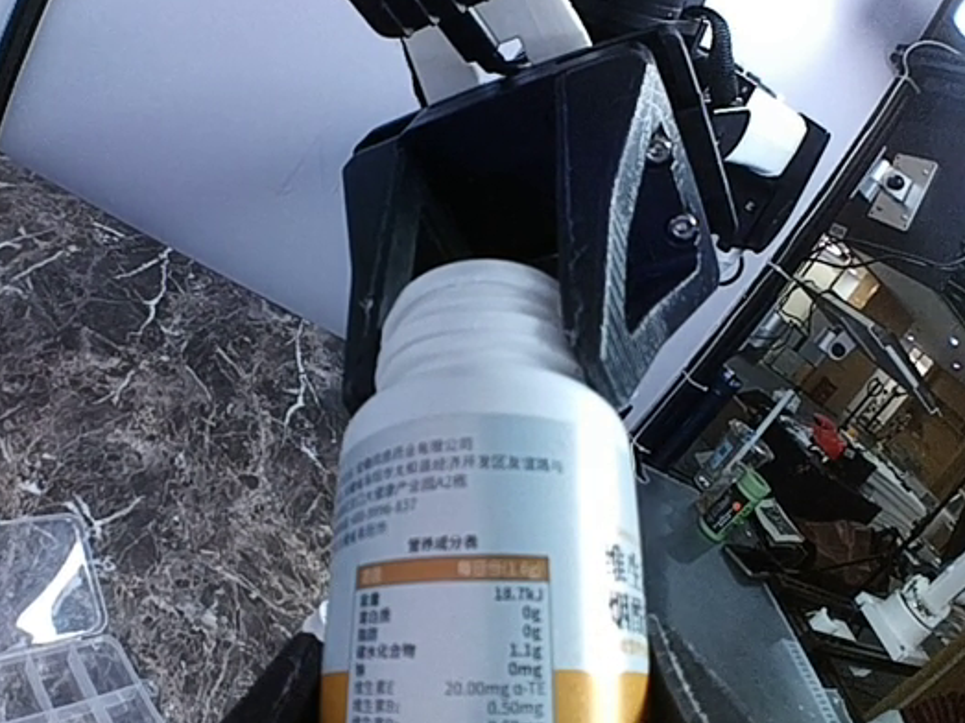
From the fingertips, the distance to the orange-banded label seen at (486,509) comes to 36 mm.
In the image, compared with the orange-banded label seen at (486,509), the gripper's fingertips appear lower.
